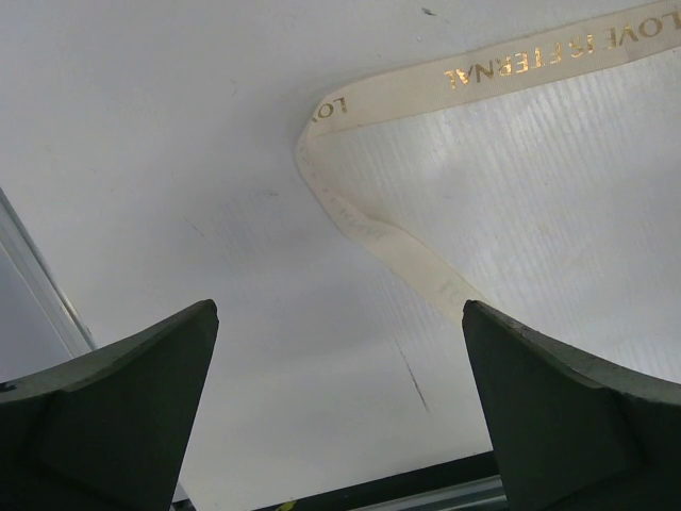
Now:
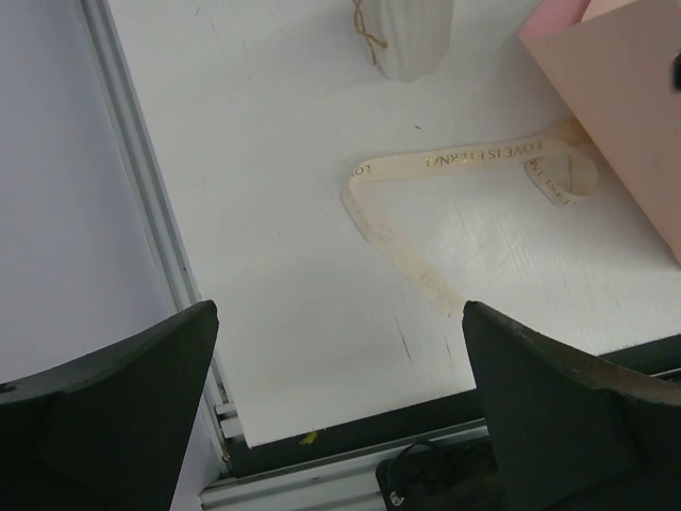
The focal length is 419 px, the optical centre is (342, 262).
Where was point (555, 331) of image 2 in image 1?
[657, 360]
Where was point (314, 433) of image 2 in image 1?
[292, 502]
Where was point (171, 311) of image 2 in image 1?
[54, 345]
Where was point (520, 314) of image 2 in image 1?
[602, 338]
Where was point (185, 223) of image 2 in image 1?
[31, 217]
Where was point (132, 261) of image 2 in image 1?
out of view
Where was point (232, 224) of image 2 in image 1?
[110, 215]
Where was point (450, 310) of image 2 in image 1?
hidden
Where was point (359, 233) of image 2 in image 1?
[330, 221]
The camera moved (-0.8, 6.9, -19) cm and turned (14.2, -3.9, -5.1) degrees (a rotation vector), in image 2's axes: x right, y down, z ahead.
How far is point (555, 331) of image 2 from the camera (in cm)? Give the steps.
In image 1: (657, 360)
Lens distortion: small
Without the rotation = (657, 360) rotated by (-14.2, 3.9, 5.1) degrees = (726, 524)
Parallax in y = 524 - 331 = 193 px
Pixels from centre = 524 - 262 = 262 px
Depth = (focal length * move down - pixels from centre * move ahead) / parallax = (419 * 6.9 - 262 * (-19)) / 193 = (2891.1 - (-4978)) / 193 = 7869.1 / 193 = 40.8 cm
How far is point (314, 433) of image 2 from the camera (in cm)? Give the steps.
In image 1: (292, 502)
Lens distortion: small
Without the rotation = (292, 502) rotated by (-14.2, 3.9, 5.1) degrees = (283, 658)
Parallax in y = 658 - 433 = 225 px
Pixels from centre = 658 - 262 = 396 px
Depth = (focal length * move down - pixels from centre * move ahead) / parallax = (419 * 6.9 - 396 * (-19)) / 225 = (2891.1 - (-7524)) / 225 = 10415.1 / 225 = 46.3 cm
